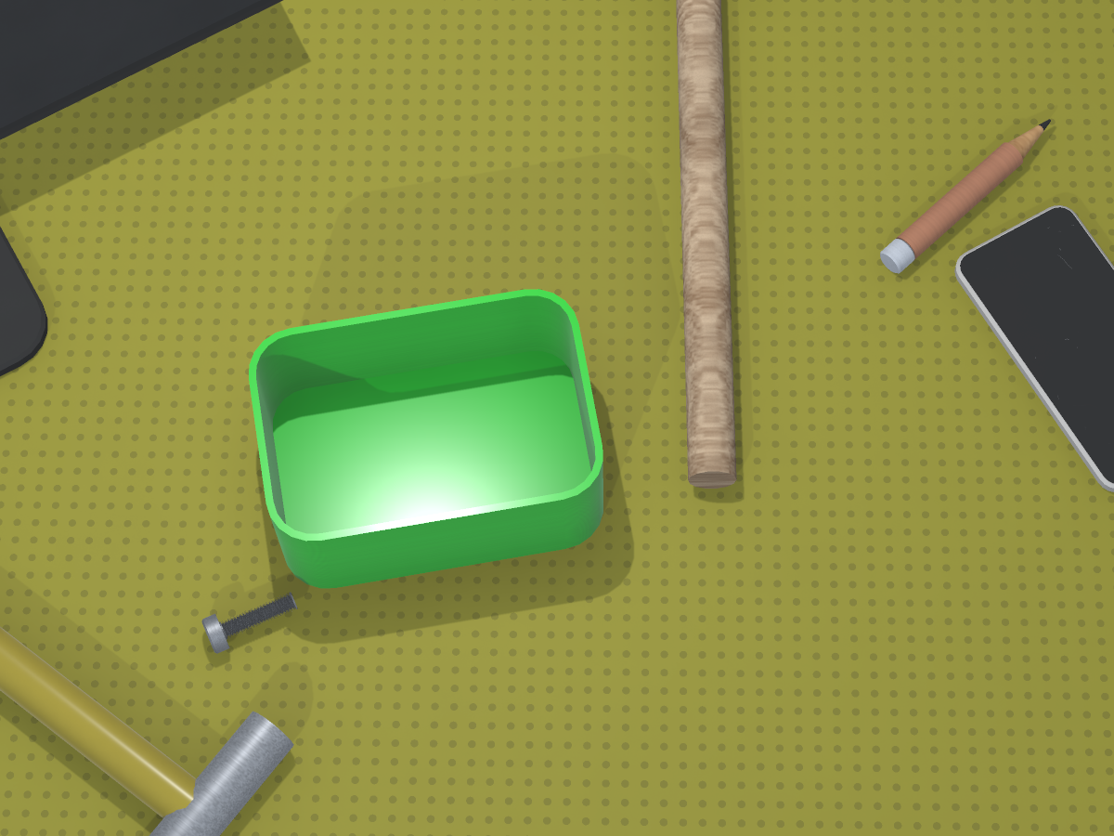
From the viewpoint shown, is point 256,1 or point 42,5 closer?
point 42,5

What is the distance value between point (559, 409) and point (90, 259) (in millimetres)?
270

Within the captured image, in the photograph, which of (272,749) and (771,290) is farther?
(771,290)

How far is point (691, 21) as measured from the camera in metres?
1.446

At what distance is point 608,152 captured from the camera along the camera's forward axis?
1444 mm

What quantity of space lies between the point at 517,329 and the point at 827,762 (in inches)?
10.74

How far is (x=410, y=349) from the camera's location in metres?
1.368

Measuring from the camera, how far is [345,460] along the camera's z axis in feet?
4.510

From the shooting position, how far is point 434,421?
1382 millimetres

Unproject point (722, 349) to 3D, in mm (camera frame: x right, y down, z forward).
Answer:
(86, -36, 1372)

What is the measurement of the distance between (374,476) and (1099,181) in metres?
0.425

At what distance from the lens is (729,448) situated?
4.437 feet

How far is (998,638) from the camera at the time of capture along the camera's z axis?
4.375 feet

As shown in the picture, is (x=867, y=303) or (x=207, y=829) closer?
(x=207, y=829)

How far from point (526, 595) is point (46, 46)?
366mm

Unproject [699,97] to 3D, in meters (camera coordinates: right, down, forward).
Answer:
(0.077, -0.174, 1.427)

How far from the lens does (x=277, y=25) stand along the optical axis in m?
1.479
